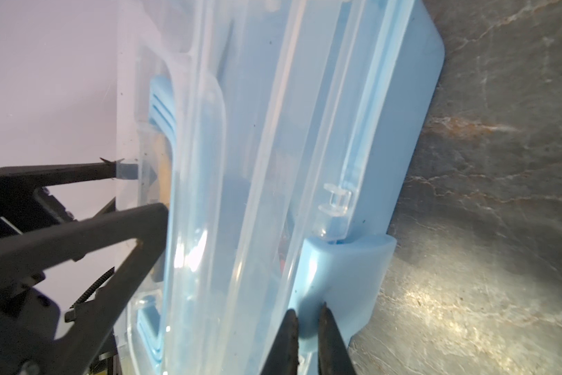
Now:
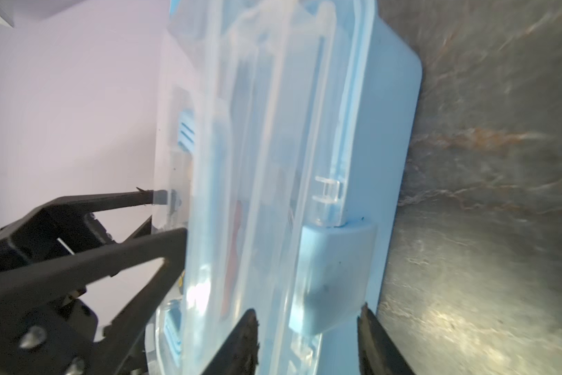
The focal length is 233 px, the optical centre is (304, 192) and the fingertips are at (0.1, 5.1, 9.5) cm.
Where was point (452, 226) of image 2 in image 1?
[424, 212]
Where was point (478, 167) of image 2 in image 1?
[452, 156]
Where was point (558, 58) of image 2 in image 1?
[532, 52]
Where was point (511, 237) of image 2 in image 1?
[476, 223]
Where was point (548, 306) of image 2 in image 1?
[502, 285]
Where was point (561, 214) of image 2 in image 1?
[521, 203]
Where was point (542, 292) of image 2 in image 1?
[499, 273]
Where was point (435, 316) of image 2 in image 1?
[403, 294]
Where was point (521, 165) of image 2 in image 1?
[490, 156]
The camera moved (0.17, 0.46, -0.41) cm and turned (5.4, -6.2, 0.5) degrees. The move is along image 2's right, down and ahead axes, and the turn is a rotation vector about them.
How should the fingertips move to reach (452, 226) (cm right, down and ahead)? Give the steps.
In image 1: (424, 212)
Lens distortion: small
With the camera's turn undone = (424, 212) rotated by (-5.4, 6.2, -0.5) degrees = (460, 235)
Disparity in y = 235 − 226 = 9 px, too small to triangulate
Estimated depth ≈ 13.3 cm
Right of the camera ≈ 8.5 cm
Down from the camera ≈ 1.8 cm
From the fingertips = (right, down, depth) − fingertips = (8.5, 1.8, 13.3) − (0.1, 5.1, 9.5) = (8.4, -3.3, 3.8) cm
Is that point where the fingertips would close? no
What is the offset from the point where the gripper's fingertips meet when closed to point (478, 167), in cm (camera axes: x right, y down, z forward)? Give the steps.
In image 1: (452, 156)
Lens distortion: small
With the camera's turn undone = (452, 156) rotated by (-5.4, 6.2, -0.5) degrees = (488, 175)
Disparity in x = 488 − 478 = 10 px
Pixels from centre = 488 − 304 = 184 px
Depth = (focal length × move right − pixels from centre × move ahead) / disparity = (233 × 0.17 − 184 × (-0.41)) / 10 = (39.61 − (-75.44)) / 10 = 115.05 / 10 = 11.5 cm
Right of the camera = (x − centre x) × depth / focal length = (478 − 304) × 11.5 / 233 = 8.6 cm
Down from the camera = (y − centre y) × depth / focal length = (167 − 192) × 11.5 / 233 = -1.2 cm
From the fingertips = (right, down, depth) − fingertips = (8.6, -1.2, 11.5) − (0.1, 5.1, 9.5) = (8.5, -6.3, 2.0) cm
Is that point where the fingertips would close? no
